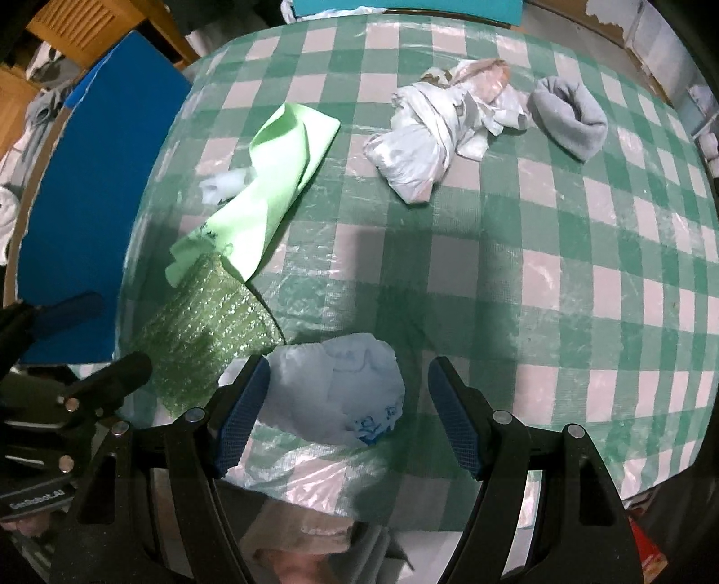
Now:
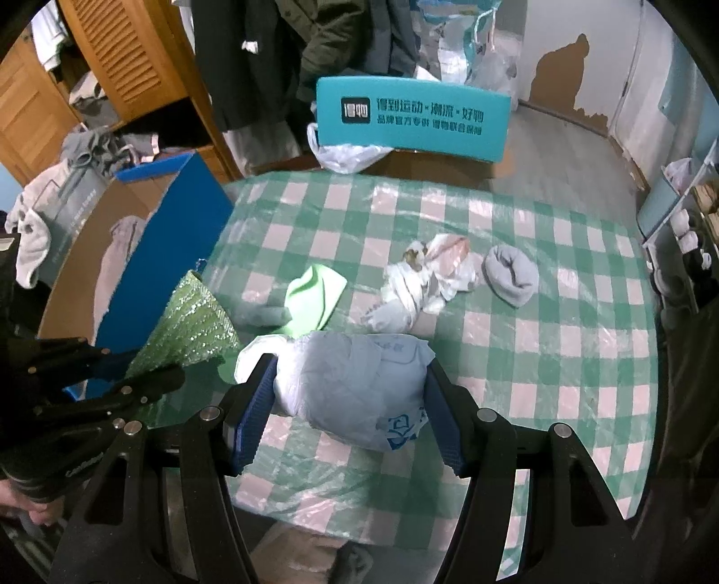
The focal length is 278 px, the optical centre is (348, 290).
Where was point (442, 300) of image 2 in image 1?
[485, 137]
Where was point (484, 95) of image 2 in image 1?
out of view
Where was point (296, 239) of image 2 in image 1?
[267, 91]
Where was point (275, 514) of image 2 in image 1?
[261, 487]
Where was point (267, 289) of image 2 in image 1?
[229, 153]
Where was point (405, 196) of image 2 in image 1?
[409, 29]
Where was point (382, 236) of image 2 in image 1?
[384, 70]
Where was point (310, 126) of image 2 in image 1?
[284, 3]
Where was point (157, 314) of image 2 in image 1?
[95, 224]
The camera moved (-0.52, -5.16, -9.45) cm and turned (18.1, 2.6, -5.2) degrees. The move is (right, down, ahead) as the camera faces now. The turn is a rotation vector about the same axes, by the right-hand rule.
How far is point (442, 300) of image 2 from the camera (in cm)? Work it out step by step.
Same point in image 1: (485, 137)
Lens distortion: too large to triangulate
Estimated depth ≈ 27.1 cm
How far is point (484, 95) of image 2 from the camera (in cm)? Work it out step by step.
Same point in image 1: out of view, so can't triangulate
Estimated depth ≈ 33.9 cm
